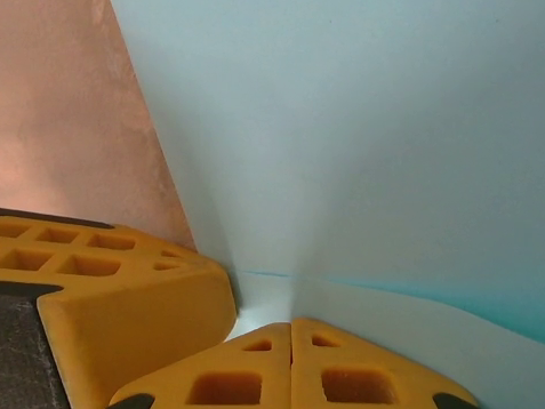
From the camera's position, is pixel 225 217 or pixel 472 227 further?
pixel 225 217

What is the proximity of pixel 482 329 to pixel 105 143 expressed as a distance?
10.6cm

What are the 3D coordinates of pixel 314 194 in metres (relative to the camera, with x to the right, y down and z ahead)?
(0.007, -0.002, 0.078)

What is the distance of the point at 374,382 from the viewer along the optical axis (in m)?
0.073

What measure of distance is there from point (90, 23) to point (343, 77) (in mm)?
77

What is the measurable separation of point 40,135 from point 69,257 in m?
0.087

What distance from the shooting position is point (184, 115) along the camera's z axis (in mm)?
97

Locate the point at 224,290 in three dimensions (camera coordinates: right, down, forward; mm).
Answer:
(-11, 19, 101)

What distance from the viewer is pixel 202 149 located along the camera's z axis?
0.317 ft

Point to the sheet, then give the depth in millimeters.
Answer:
(386, 80), 61 millimeters

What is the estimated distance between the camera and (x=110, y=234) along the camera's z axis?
112 mm

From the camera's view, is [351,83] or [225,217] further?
[225,217]

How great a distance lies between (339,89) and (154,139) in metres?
0.057

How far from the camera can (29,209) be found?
7.83 inches

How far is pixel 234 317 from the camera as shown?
0.104m

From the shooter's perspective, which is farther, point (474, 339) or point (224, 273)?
point (224, 273)

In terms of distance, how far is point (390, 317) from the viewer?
2.95 inches

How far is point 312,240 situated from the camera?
0.082m
